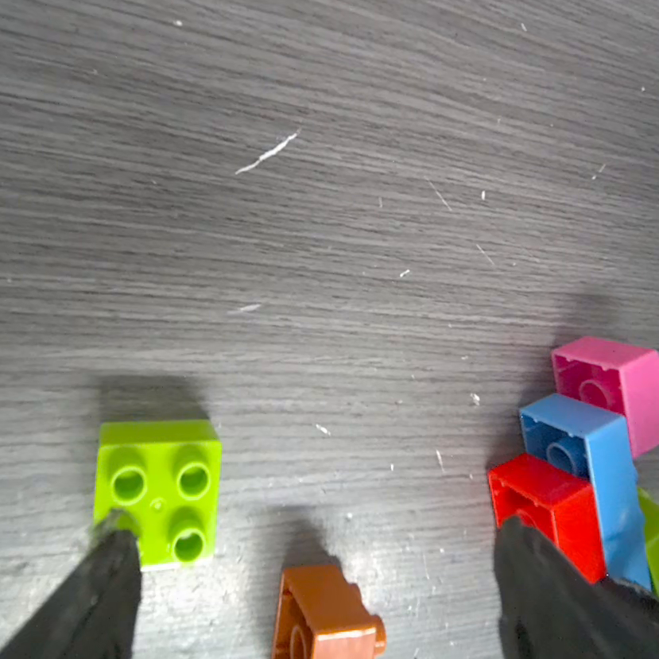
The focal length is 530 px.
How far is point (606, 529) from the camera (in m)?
0.174
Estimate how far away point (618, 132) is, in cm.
22.2
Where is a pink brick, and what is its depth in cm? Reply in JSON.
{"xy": [608, 374], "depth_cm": 18.5}
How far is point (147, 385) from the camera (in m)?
0.156
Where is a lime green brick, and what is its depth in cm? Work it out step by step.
Position in the image: (157, 461)
Edge pixels: (96, 488), (217, 496)
Span in the image = √((217 − 96)² + (496 − 488)²) = 121 px
True span ≈ 3.0 cm
Depth = focal length × true span ÷ span in the image = 530 × 3.0 ÷ 121 = 13.1 cm
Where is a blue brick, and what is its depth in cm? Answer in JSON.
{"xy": [576, 434], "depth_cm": 17.5}
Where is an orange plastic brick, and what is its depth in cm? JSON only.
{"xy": [327, 643], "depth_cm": 14.1}
